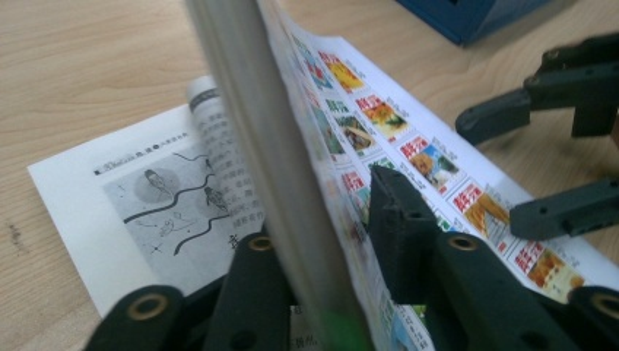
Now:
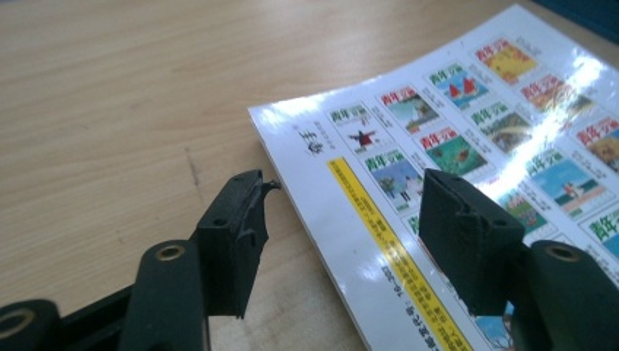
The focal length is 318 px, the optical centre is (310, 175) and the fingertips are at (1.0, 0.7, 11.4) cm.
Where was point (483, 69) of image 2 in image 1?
[326, 68]
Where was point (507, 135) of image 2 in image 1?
[353, 134]
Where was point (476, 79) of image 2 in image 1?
[322, 72]
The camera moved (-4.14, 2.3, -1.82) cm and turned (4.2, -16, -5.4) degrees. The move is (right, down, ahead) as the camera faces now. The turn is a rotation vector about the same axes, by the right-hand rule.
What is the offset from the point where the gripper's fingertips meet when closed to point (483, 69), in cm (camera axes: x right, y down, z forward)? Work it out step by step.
Same point in image 1: (326, 68)
Lens distortion: small
Without the rotation = (326, 68) rotated by (-4.2, 16, 5.4) degrees = (427, 94)
Parallax in x = 427 - 483 = -56 px
Pixels from centre = 427 - 310 = 117 px
Depth = (focal length * move right - pixels from centre * move ahead) / parallax = (318 * (-4.14) - 117 * (-1.82)) / (-56) = (-1316.52 - (-212.94)) / (-56) = -1103.58 / (-56) = 19.7 cm
Right of the camera ≈ 10.8 cm
Down from the camera ≈ -6.7 cm
Offset = (right, down, depth) - fingertips = (10.8, -6.7, 19.7) - (1.0, 0.7, 11.4) = (9.8, -7.4, 8.3) cm
Would the fingertips close on that exact spot? no
